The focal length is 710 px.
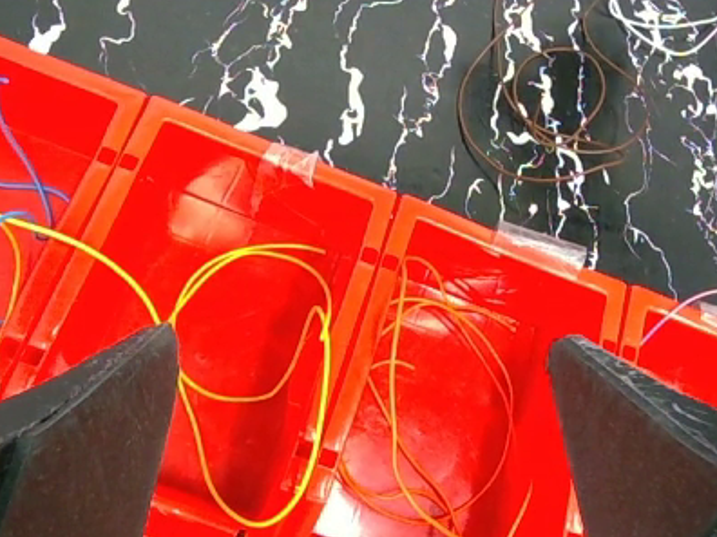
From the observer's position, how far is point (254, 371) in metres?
0.365

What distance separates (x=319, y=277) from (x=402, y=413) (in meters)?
0.087

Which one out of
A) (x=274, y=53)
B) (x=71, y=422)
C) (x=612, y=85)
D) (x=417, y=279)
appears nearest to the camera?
(x=71, y=422)

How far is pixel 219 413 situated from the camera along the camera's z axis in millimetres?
355

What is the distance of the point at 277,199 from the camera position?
0.349 m

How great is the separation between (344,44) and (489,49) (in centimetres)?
9.7

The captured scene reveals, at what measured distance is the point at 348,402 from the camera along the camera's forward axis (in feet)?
0.963

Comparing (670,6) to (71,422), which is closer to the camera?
(71,422)

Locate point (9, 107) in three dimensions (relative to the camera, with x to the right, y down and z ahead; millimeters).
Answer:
(-171, -79, 348)

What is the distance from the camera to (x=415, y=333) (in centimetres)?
38.8

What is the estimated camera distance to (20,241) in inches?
14.13

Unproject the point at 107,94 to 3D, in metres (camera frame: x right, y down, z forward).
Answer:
(-0.110, -0.076, 0.310)

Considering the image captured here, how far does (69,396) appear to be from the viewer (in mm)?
99

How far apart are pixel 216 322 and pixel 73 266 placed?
0.097 m

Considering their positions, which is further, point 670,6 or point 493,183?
point 670,6

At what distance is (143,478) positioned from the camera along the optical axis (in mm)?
125

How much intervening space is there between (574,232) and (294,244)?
17.7cm

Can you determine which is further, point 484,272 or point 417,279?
point 417,279

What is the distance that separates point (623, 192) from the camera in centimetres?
44.9

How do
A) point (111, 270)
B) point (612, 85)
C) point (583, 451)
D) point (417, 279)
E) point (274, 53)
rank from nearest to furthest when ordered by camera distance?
point (583, 451), point (111, 270), point (417, 279), point (274, 53), point (612, 85)

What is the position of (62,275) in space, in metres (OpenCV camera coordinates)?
(-0.117, 0.003, 0.283)

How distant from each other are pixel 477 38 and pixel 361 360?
259 mm

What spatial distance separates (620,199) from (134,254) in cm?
29.7
